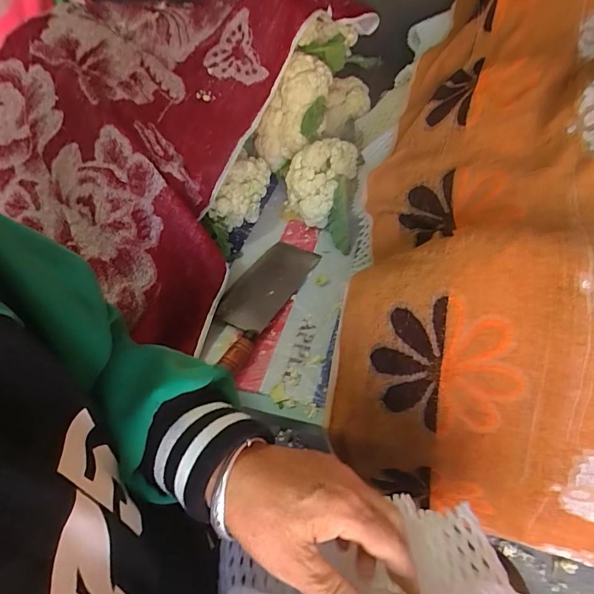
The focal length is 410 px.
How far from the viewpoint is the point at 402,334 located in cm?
42.5

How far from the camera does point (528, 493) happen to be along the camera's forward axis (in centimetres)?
45.5

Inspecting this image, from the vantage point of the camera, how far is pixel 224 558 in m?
0.32

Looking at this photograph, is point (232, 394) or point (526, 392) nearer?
point (232, 394)

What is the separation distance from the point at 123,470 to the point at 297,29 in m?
0.64

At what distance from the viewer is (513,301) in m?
0.38

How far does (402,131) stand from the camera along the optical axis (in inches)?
23.41

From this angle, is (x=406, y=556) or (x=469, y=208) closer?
(x=406, y=556)

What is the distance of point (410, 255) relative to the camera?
0.44m

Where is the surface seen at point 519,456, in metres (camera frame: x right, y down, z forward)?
(0.228, 0.163, 0.422)

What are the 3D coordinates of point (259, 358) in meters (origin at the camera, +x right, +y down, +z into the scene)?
(-0.048, 0.077, 0.524)

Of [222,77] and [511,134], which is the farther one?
[222,77]

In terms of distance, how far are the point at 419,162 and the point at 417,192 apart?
0.04m

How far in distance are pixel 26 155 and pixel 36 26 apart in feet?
0.51

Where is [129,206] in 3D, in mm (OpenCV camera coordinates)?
(-193, -105, 477)

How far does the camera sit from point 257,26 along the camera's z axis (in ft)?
2.15

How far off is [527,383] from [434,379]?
83 mm

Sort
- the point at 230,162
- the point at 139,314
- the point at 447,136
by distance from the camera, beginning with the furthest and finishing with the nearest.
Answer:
the point at 230,162, the point at 447,136, the point at 139,314

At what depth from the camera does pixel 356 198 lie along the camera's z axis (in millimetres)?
656

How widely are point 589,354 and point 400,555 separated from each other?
27.1 centimetres

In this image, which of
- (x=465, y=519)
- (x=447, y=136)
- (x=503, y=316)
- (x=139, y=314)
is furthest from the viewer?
(x=447, y=136)

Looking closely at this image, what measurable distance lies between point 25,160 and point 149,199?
0.612 feet

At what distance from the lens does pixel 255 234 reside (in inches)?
26.94
